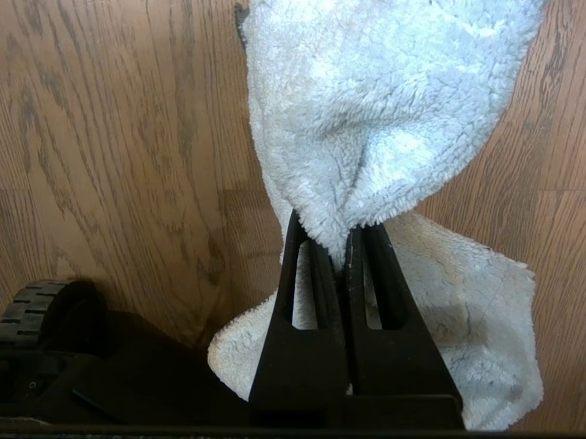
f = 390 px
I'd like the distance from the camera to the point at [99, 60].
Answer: 439 mm
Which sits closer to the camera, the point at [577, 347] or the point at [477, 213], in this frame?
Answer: the point at [477, 213]
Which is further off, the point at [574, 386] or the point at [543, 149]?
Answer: the point at [574, 386]
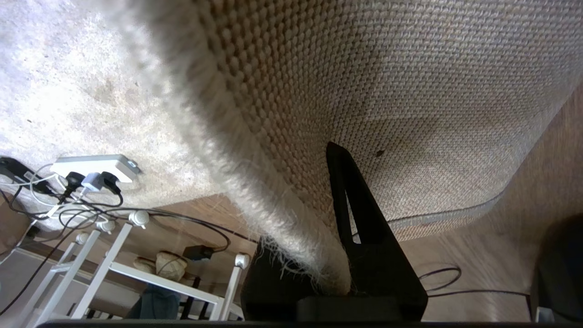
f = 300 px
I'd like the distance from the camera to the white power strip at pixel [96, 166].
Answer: 577 mm
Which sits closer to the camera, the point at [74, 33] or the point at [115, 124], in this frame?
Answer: the point at [74, 33]
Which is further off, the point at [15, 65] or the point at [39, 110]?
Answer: the point at [39, 110]
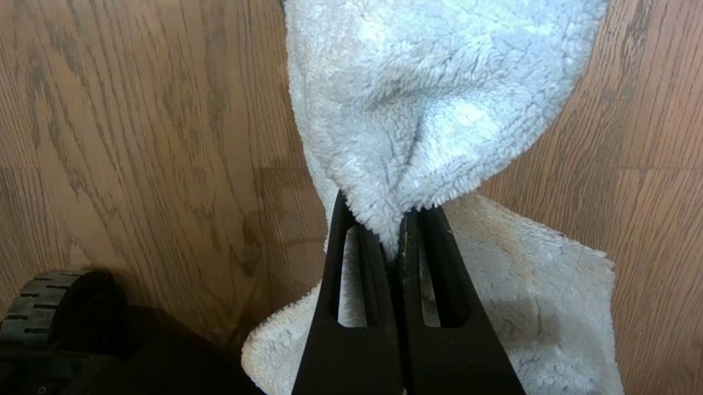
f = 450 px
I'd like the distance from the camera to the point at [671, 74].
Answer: 436 mm
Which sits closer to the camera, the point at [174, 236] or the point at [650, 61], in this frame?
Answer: the point at [650, 61]
